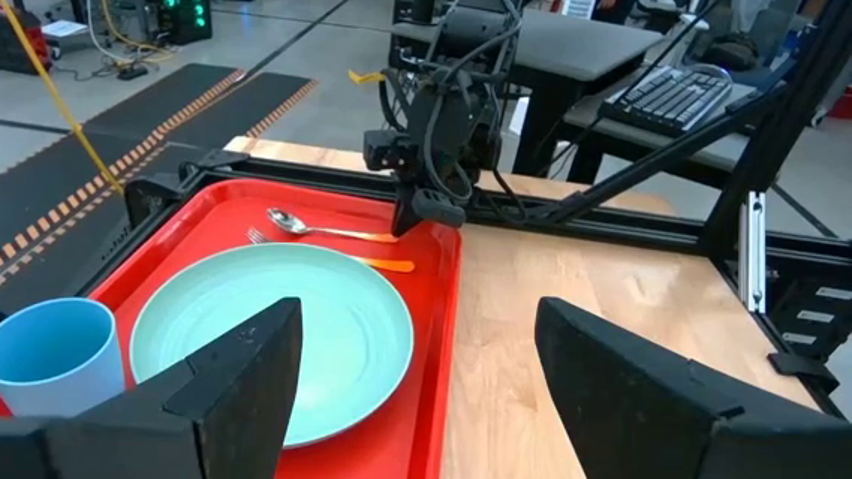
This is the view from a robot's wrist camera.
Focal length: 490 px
To move the blue cup @ (48, 357) away from the middle of the image, do I slide it right or left?
(a) right
(b) left
Answer: (b)
Nudging the blue cup @ (48, 357) sideways with fingers on its right side in the camera's view: toward the gripper or away from the gripper?
(a) toward the gripper
(b) away from the gripper
Answer: (b)
